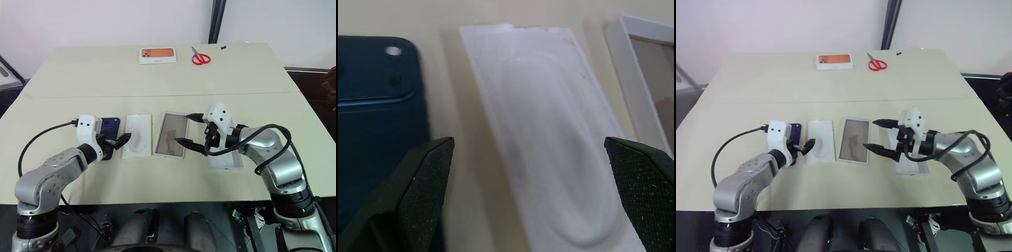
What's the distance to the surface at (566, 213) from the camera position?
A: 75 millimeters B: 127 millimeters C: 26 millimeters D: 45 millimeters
B
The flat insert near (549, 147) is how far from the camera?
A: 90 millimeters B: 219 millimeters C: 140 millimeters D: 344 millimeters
C
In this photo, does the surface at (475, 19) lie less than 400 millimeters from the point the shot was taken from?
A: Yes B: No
A
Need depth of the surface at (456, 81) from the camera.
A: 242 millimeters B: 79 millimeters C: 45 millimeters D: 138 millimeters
D
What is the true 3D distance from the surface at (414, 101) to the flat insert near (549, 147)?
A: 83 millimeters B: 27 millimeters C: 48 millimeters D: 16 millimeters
A
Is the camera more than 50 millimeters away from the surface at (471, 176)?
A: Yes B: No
A
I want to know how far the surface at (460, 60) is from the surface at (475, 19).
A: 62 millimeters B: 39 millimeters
B
